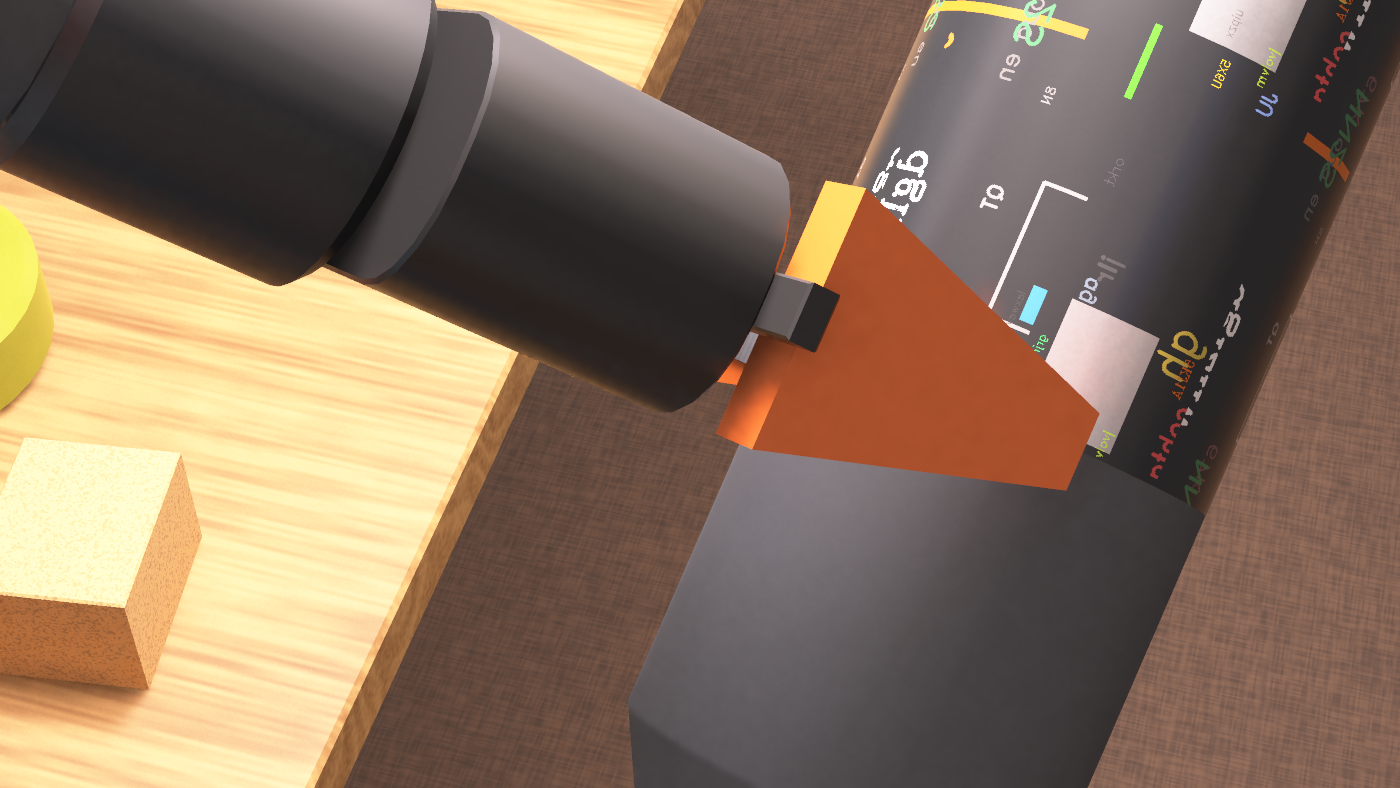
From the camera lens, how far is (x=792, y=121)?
6.983 ft

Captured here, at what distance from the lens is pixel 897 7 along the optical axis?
2.235m

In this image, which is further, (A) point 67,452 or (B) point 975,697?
(A) point 67,452

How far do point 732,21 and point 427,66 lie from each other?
186.6 cm

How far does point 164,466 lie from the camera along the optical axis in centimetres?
76.3

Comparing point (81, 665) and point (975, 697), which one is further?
point (81, 665)

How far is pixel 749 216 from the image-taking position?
0.378 metres

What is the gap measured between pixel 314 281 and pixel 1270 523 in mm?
1110

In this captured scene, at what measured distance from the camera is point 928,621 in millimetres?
422

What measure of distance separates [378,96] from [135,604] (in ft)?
1.310

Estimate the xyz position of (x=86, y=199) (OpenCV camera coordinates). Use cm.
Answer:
(-9.7, -3.1, 37.9)

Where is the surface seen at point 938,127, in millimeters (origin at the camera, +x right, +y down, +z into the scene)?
(44, -49, 440)

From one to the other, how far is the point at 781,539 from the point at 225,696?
1.211 feet

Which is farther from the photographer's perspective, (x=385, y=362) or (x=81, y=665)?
(x=385, y=362)

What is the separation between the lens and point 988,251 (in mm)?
427

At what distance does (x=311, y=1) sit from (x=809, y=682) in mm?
148

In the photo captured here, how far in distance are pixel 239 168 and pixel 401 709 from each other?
1.371 metres

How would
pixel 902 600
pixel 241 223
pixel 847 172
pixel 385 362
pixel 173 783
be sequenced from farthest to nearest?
pixel 847 172, pixel 385 362, pixel 173 783, pixel 902 600, pixel 241 223

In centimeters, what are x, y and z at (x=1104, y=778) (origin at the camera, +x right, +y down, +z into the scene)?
(28.2, 26.8, 166.7)

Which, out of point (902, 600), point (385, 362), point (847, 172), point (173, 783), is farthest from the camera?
point (847, 172)

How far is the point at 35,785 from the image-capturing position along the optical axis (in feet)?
2.413

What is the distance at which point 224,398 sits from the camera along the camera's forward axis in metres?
0.842

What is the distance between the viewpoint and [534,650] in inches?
68.60
